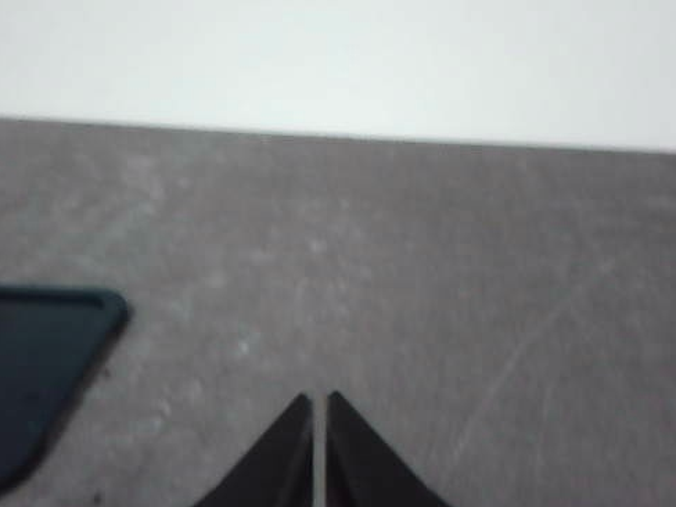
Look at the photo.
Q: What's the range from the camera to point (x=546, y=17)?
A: approximately 24.7 in
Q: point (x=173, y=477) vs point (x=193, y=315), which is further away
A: point (x=193, y=315)
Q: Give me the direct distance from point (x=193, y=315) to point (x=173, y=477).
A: approximately 5.0 in
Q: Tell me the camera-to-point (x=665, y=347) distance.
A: approximately 14.5 in
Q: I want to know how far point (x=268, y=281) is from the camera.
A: approximately 16.4 in
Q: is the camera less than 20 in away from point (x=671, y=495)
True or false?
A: true
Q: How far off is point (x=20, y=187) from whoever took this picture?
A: approximately 21.3 in
